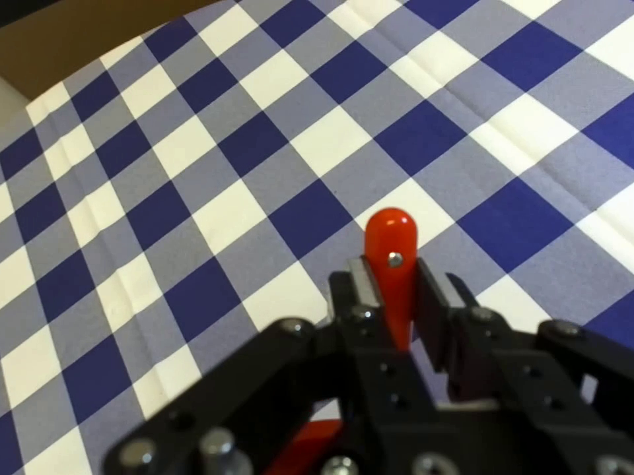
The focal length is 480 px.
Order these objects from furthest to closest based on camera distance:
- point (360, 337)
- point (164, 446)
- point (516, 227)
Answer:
point (516, 227) → point (360, 337) → point (164, 446)

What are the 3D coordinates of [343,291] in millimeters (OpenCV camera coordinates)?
(8, 17, 152)

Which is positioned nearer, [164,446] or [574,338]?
[164,446]

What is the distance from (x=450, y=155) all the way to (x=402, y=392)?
0.799 feet

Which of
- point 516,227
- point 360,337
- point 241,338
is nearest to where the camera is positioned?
point 360,337

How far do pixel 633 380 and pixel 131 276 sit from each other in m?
0.318

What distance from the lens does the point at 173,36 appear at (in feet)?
1.486

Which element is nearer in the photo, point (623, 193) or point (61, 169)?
point (623, 193)

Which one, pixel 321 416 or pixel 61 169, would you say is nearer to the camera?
pixel 321 416

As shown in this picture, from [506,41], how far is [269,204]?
196 mm

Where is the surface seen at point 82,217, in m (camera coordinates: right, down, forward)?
(-0.192, -0.017, 0.391)

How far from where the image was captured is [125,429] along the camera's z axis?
0.300 meters

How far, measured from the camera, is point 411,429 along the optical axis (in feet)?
0.263

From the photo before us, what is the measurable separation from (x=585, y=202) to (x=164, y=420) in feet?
0.855

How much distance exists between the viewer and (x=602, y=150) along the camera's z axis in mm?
281

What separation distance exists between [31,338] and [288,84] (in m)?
0.274

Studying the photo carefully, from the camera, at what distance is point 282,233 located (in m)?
0.325

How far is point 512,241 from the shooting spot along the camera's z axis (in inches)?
10.84

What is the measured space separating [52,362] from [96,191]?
0.141 meters

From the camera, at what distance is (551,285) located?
0.850ft

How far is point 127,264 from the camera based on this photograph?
356 mm

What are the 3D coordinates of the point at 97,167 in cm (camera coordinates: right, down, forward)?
(-18.9, -6.0, 41.0)

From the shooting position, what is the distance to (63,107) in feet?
1.516
